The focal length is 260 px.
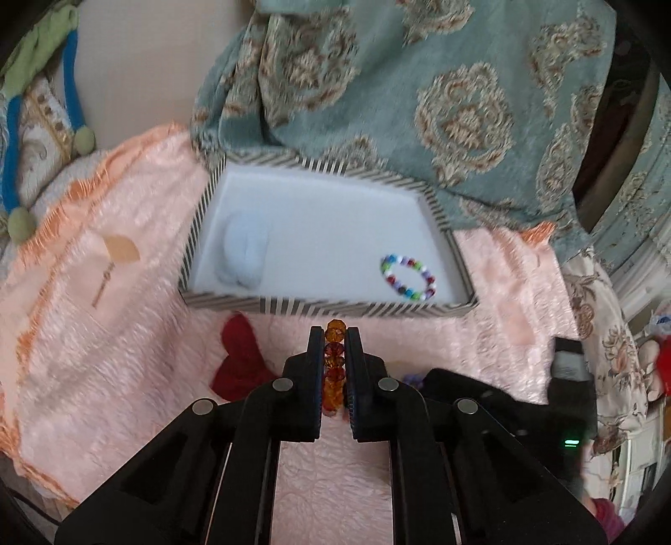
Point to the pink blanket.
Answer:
(105, 336)

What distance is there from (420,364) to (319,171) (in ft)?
0.98

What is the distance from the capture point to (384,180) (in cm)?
38.8

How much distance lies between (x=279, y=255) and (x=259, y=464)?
0.25m

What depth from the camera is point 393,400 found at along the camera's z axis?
2.78 inches

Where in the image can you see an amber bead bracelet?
[334,365]

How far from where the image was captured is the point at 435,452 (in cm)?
4.9

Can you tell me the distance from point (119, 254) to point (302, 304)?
0.24 metres

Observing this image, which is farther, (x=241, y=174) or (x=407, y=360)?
(x=241, y=174)

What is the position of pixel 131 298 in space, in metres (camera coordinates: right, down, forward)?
(-0.216, 0.026, 0.216)

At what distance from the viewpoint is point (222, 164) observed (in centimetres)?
31.2

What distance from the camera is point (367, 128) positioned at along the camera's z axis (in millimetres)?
385

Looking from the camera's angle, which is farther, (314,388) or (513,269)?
(513,269)

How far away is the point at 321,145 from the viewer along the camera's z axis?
1.303 ft

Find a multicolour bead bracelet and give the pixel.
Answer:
(408,277)

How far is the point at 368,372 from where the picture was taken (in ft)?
0.28

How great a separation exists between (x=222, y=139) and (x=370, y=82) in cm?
25.4

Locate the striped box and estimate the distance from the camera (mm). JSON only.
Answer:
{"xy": [319, 308], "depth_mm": 243}

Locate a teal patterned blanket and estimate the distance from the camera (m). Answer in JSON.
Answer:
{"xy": [420, 84], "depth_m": 0.331}

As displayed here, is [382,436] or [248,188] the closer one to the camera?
[382,436]

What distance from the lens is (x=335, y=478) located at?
16.8 centimetres

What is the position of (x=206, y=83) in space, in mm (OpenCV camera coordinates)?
(-200, -304, 292)
